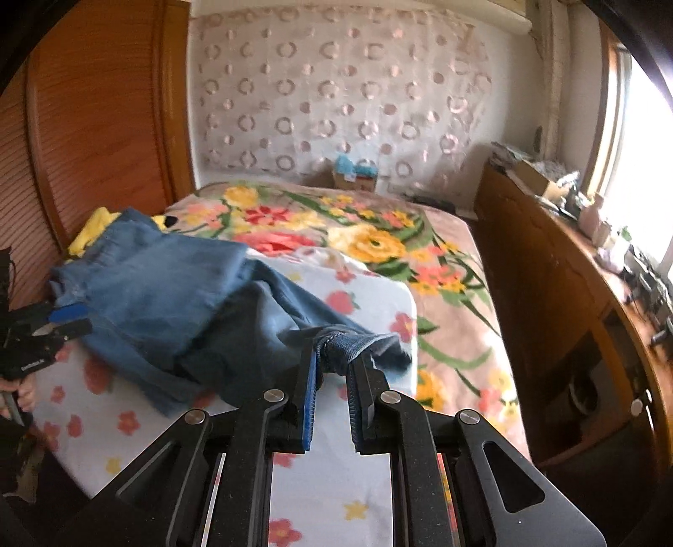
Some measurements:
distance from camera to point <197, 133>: 180.6cm
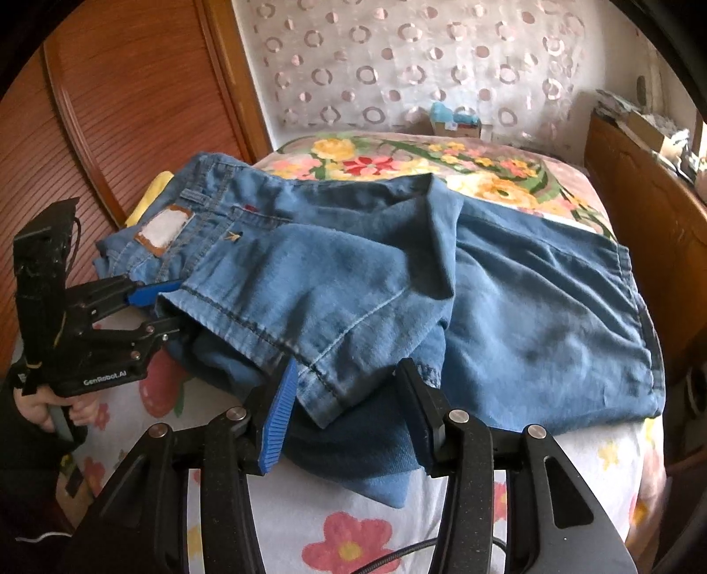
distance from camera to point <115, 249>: 26.0cm
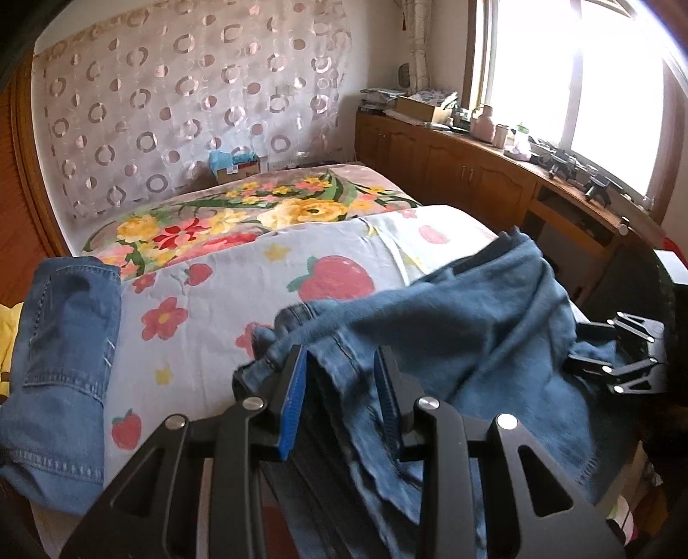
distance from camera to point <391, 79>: 173.1cm
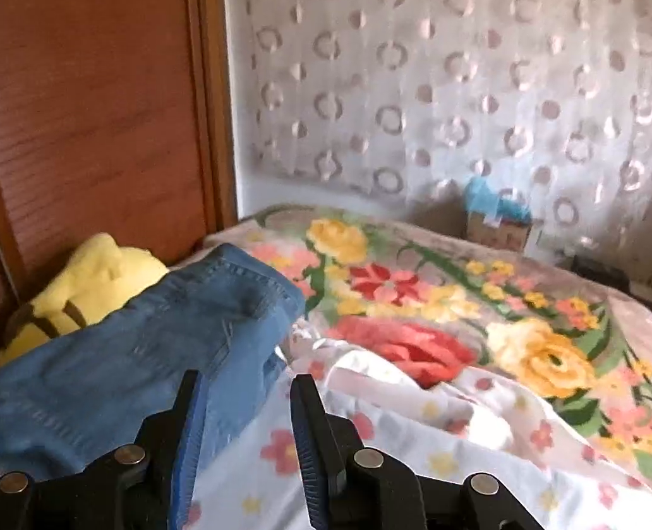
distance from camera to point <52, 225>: 68.0cm
